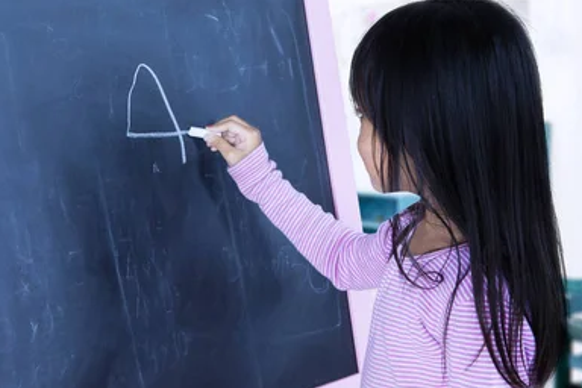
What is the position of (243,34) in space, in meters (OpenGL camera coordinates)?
(-0.08, 0.26, -1.48)

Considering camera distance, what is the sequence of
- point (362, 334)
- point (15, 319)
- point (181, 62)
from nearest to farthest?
point (15, 319)
point (181, 62)
point (362, 334)

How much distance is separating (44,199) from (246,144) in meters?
0.34

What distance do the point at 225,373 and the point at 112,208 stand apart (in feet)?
1.05

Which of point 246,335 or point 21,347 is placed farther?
point 246,335

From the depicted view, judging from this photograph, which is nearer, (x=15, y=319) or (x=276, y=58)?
(x=15, y=319)

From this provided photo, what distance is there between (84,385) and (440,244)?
1.76ft

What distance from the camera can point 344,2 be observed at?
8026mm

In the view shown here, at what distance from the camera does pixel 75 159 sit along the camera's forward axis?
4.05ft

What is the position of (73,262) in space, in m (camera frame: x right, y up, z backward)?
(-0.29, -0.09, -1.23)

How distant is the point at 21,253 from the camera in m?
1.17

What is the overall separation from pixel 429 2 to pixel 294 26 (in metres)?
0.34

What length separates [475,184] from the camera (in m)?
1.24

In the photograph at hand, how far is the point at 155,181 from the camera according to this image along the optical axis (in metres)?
1.33

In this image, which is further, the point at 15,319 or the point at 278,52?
the point at 278,52

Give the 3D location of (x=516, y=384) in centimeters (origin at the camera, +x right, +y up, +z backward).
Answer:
(28, -24, -120)

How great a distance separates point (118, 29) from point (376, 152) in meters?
0.40

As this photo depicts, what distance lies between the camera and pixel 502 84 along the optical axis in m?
1.23

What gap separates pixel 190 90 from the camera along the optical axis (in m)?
1.39

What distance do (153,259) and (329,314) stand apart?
39cm

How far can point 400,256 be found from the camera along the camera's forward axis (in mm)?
1375

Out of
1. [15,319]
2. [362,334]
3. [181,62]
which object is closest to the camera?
[15,319]

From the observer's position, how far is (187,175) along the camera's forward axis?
138 centimetres
